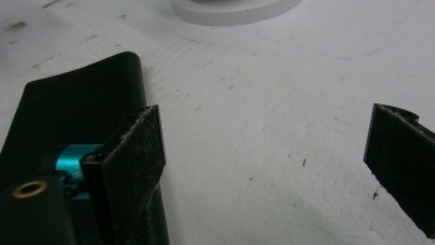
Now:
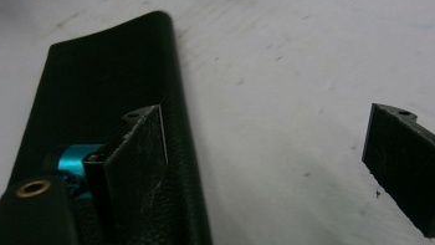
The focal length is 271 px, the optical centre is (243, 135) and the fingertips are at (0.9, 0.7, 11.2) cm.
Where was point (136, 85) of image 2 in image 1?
[105, 113]
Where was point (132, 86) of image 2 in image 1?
[102, 114]
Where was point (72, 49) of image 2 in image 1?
[47, 85]
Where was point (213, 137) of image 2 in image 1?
[172, 154]
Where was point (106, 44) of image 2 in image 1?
[79, 80]
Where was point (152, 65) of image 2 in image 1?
[120, 96]
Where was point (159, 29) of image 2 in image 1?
[128, 66]
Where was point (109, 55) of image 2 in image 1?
[82, 89]
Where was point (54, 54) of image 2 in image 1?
[29, 90]
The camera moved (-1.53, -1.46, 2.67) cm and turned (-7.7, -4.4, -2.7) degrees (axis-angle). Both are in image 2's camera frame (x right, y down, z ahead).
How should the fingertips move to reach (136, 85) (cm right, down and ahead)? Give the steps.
Same point in image 1: (105, 113)
Lens distortion: small
With the camera's turn undone = (105, 113) rotated by (7.7, 4.4, 2.7) degrees = (130, 71)
Disparity in y = 71 - 85 = -14 px
Pixels from centre = 71 - 135 = -64 px
Depth = (focal length * move down - pixels from centre * move ahead) / disparity = (271 * (-1.46) - (-64) * 2.67) / (-14) = (-395.66 - (-170.88)) / (-14) = -224.78 / (-14) = 16.1 cm
Right of the camera = (x - centre x) * depth / focal length = (136 - 243) * 16.1 / 271 = -6.4 cm
Down from the camera = (y - centre y) * depth / focal length = (85 - 135) * 16.1 / 271 = -3.0 cm
From the fingertips = (right, down, depth) - fingertips = (-6.4, -3.0, 16.1) - (0.9, 0.7, 11.2) = (-7.3, -3.7, 4.9) cm
Is that point where the fingertips would close? no
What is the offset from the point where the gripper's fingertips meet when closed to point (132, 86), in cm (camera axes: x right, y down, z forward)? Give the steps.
Same point in image 1: (102, 114)
Lens distortion: small
With the camera's turn undone = (102, 114) rotated by (7.7, 4.4, 2.7) degrees = (127, 72)
Disparity in y = 72 - 86 = -14 px
Pixels from centre = 72 - 135 = -63 px
Depth = (focal length * move down - pixels from centre * move ahead) / disparity = (271 * (-1.46) - (-63) * 2.67) / (-14) = (-395.66 - (-168.21)) / (-14) = -227.45 / (-14) = 16.2 cm
Right of the camera = (x - centre x) * depth / focal length = (132 - 243) * 16.2 / 271 = -6.6 cm
Down from the camera = (y - centre y) * depth / focal length = (86 - 135) * 16.2 / 271 = -2.9 cm
From the fingertips = (right, down, depth) - fingertips = (-6.6, -2.9, 16.2) - (0.9, 0.7, 11.2) = (-7.5, -3.6, 5.0) cm
Is that point where the fingertips would close? no
